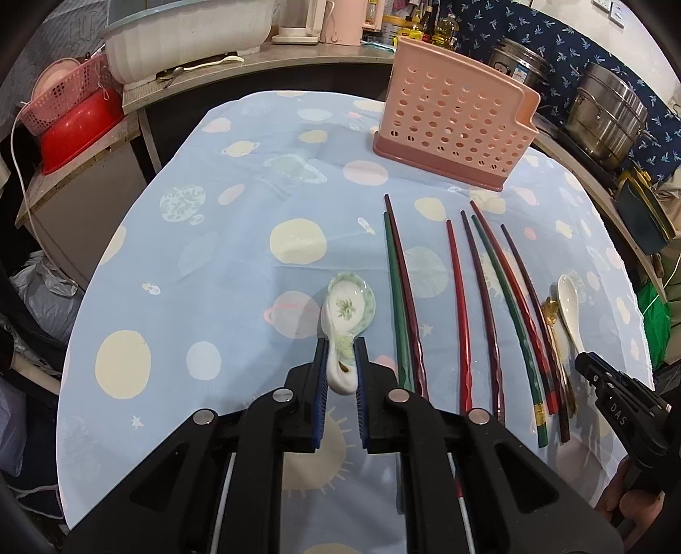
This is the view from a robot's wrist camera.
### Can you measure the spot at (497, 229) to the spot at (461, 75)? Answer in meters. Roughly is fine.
around 0.17 meters

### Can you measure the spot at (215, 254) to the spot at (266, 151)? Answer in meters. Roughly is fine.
around 0.15 meters

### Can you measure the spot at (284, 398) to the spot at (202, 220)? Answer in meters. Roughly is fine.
around 0.19 meters

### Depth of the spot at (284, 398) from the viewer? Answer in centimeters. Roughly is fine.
around 7 centimeters

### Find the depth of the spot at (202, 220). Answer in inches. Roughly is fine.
around 8 inches

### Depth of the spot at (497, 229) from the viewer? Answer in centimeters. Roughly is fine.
around 25 centimeters

